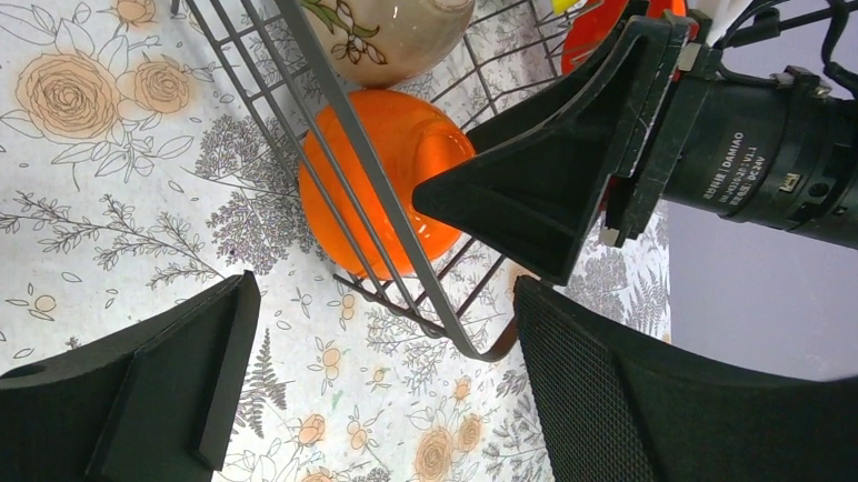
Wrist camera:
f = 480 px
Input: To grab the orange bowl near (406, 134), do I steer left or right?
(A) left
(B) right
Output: B
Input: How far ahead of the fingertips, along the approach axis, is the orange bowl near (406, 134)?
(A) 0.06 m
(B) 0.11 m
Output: B
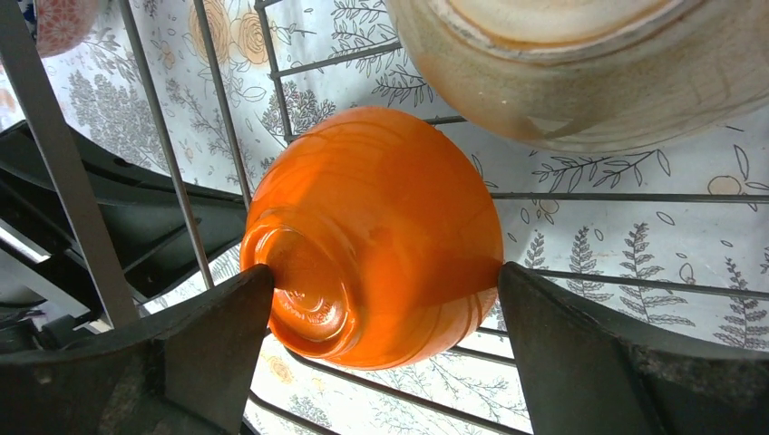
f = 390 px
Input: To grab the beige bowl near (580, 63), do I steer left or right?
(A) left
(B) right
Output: B
